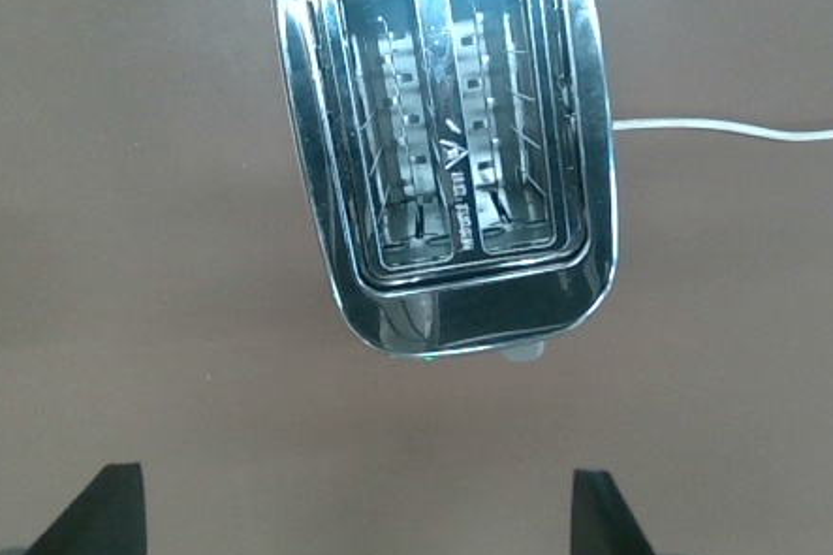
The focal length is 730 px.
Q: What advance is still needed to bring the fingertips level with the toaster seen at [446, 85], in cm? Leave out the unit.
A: 20.5
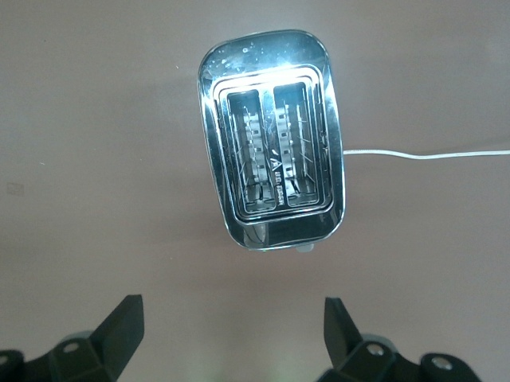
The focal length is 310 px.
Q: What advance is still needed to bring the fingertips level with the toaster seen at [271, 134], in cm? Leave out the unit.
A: 20.5
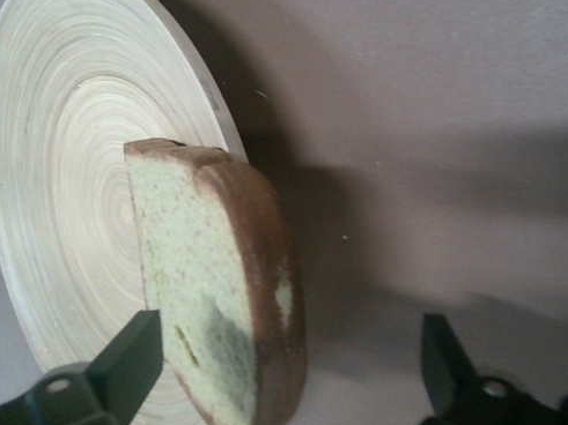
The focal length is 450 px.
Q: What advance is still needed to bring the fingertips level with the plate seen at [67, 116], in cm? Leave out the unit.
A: 14.7
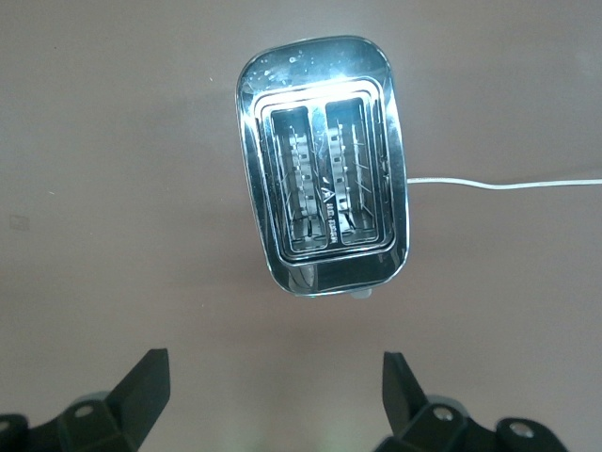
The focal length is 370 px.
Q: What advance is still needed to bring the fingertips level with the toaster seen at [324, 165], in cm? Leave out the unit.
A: 20.8
